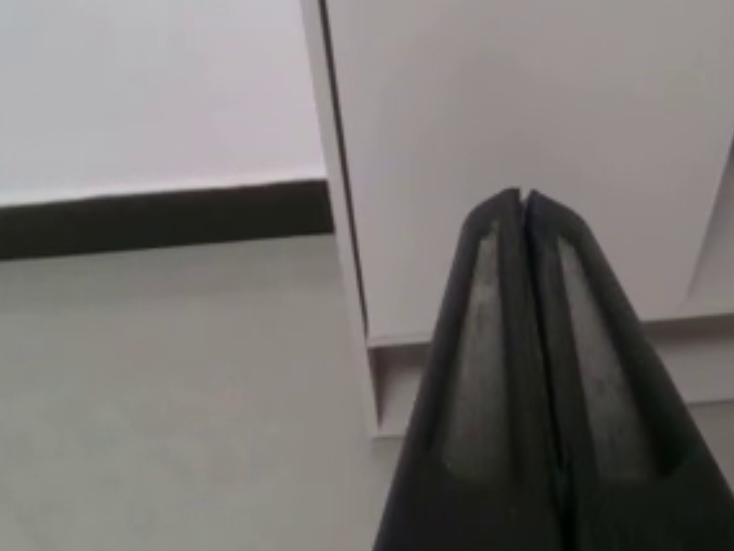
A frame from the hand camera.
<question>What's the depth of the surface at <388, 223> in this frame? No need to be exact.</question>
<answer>467 mm.</answer>
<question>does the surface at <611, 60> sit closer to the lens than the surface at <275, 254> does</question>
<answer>Yes.</answer>
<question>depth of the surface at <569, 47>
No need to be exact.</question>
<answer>392 mm.</answer>
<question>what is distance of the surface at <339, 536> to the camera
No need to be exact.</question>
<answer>603 mm.</answer>
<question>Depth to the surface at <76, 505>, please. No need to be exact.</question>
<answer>632 mm.</answer>
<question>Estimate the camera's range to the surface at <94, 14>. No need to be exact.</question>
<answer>616 mm.</answer>
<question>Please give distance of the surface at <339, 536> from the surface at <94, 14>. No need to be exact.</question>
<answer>409 mm.</answer>
